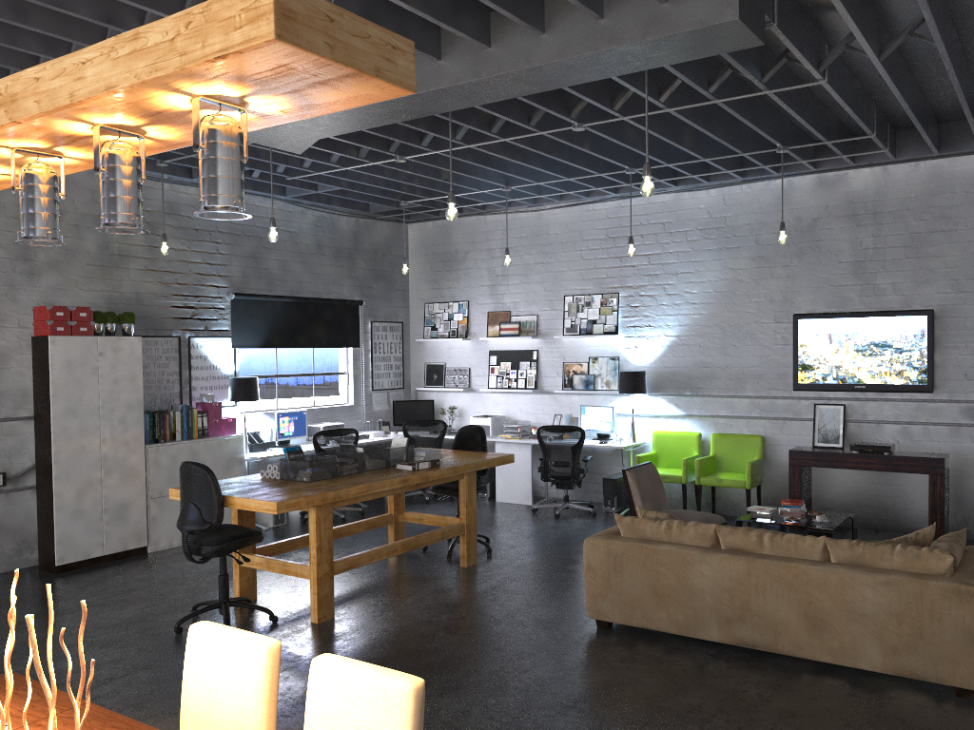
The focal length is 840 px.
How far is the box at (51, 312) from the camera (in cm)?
733.0
